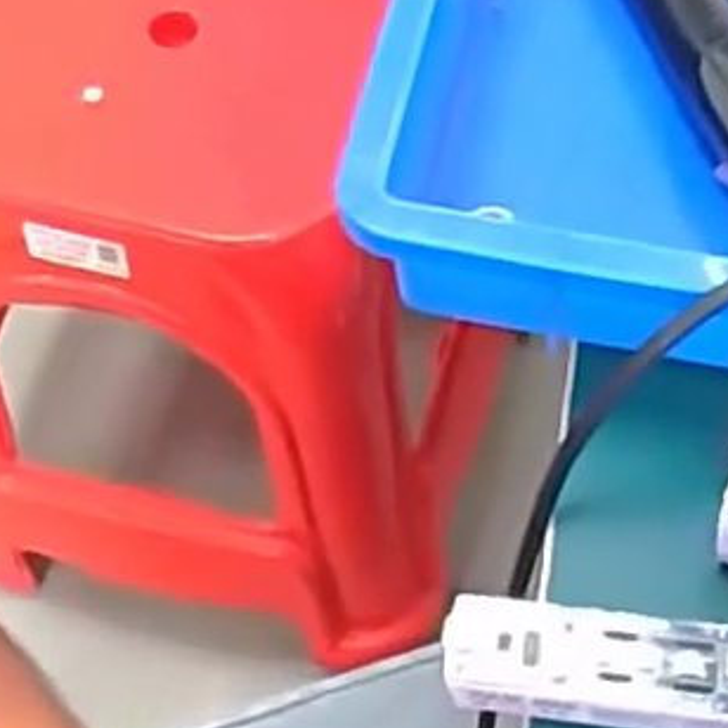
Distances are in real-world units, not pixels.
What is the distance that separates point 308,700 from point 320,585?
1.603ft

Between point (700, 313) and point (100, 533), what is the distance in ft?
2.527

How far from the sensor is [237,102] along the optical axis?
871mm

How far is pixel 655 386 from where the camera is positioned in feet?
1.606

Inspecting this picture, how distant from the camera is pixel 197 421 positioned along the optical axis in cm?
154.7

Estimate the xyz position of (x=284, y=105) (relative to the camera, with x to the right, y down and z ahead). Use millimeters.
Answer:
(-47, -154, 859)

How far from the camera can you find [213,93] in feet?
2.897

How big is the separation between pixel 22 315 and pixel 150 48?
68.1 centimetres

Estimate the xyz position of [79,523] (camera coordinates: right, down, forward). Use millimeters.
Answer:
(-211, 117, 1126)

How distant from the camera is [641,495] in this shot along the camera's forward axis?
0.477 m

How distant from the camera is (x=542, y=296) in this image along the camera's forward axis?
1.464ft

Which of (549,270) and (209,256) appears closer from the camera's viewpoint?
(549,270)

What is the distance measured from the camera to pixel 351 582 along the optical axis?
112.4 centimetres

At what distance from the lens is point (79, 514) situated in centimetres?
112.0

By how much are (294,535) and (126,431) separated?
1.712 ft

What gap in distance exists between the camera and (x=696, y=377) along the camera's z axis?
0.489 metres

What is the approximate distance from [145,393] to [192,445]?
74 mm

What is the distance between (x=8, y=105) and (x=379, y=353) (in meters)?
0.280

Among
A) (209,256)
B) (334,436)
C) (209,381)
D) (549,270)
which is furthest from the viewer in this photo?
(209,381)

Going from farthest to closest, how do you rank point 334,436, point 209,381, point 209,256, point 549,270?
1. point 209,381
2. point 334,436
3. point 209,256
4. point 549,270

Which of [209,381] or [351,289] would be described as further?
[209,381]

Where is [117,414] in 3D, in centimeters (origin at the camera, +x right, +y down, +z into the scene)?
(-25.9, 5.1, 157.0)
